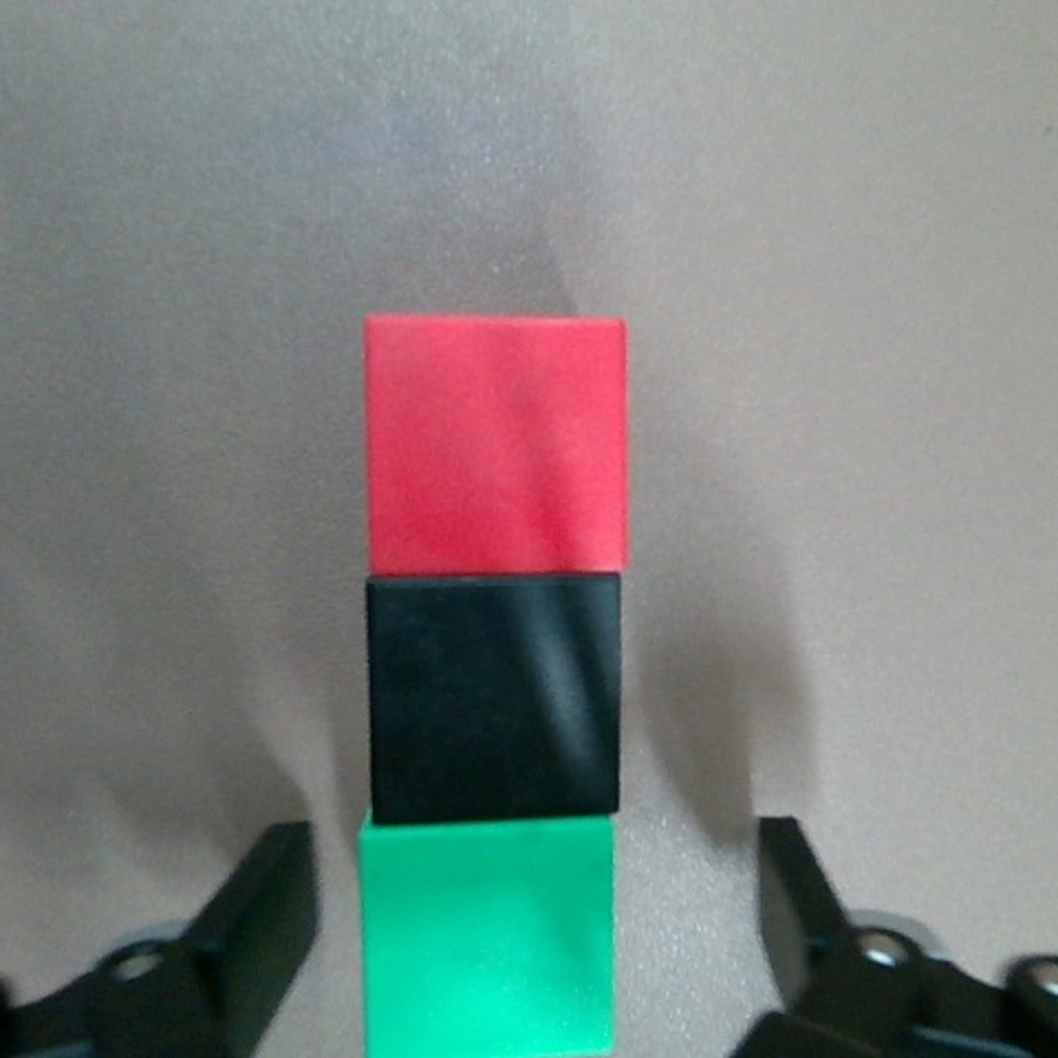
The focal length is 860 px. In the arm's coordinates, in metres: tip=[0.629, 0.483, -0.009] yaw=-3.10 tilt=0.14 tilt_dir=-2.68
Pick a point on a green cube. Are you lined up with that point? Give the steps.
Green cube: at (488, 933)
Where the gripper would land: (535, 842)
Gap right in the image ≈ -0.010 m
Gap up in the image ≈ 0.009 m, after correcting for the viewing angle (in raw pixels, the point is below the landing spot)
Image right, in the arm's axes = (cos(yaw), sin(yaw)) = (cos(-3.10), sin(-3.10)) = (-0.999, -0.042)
Image up, in the arm's axes = (-sin(yaw), cos(yaw)) = (0.042, -0.999)
Move = gap right × image right + gap up × image up = -0.010 × (-0.999, -0.042) + 0.009 × (0.042, -0.999) = (0.010, -0.009) m
New position = tip + move = (0.629, 0.483) + (0.010, -0.009) = (0.639, 0.474) m
Length of the move = √(0.010² + (-0.009)²) = 0.013 m
Lined up (within 0.02 m)? 0.013 < 0.02, so yes
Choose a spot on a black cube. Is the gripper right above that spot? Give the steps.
Black cube: at (494, 695)
Where the gripper would land: (535, 842)
Gap right in the image ≈ -0.008 m
Gap up in the image ≈ 0.041 m
Image right, in the arm's axes = (cos(yaw), sin(yaw)) = (cos(-3.10), sin(-3.10)) = (-0.999, -0.042)
Image up, in the arm's axes = (-sin(yaw), cos(yaw)) = (0.042, -0.999)
Move = gap right × image right + gap up × image up = -0.008 × (-0.999, -0.042) + 0.041 × (0.042, -0.999) = (0.010, -0.041) m
New position = tip + move = (0.629, 0.483) + (0.010, -0.041) = (0.639, 0.442) m
Length of the move = √(0.010² + (-0.041)²) = 0.042 m
Lined up (within 0.02 m)? 0.042 ≥ 0.02, so no
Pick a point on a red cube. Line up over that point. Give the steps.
Red cube: at (494, 441)
Where the gripper would land: (535, 842)
Gap right in the image ≈ -0.007 m
Gap up in the image ≈ 0.074 m
Image right, in the arm's axes = (cos(yaw), sin(yaw)) = (cos(-3.10), sin(-3.10)) = (-0.999, -0.042)
Image up, in the arm's axes = (-sin(yaw), cos(yaw)) = (0.042, -0.999)
Move = gap right × image right + gap up × image up = -0.007 × (-0.999, -0.042) + 0.074 × (0.042, -0.999) = (0.010, -0.074) m
New position = tip + move = (0.629, 0.483) + (0.010, -0.074) = (0.639, 0.409) m
Length of the move = √(0.010² + (-0.074)²) = 0.075 m
Lined up before moving (within 0.02 m)? 0.075 ≥ 0.02, so no
